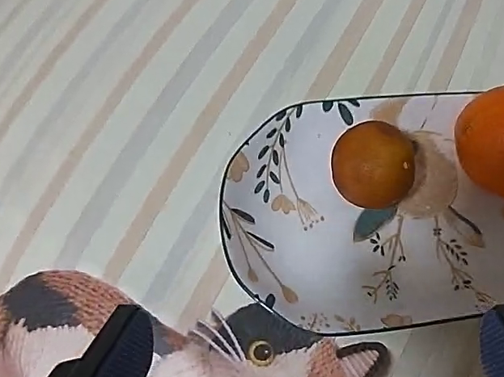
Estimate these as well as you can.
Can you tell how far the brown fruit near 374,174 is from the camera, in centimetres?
approximately 29.3 centimetres
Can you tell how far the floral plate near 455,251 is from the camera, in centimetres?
approximately 32.5 centimetres
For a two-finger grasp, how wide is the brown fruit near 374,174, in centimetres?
approximately 5.1 centimetres
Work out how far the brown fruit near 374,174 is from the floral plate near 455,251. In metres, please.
approximately 0.086 metres
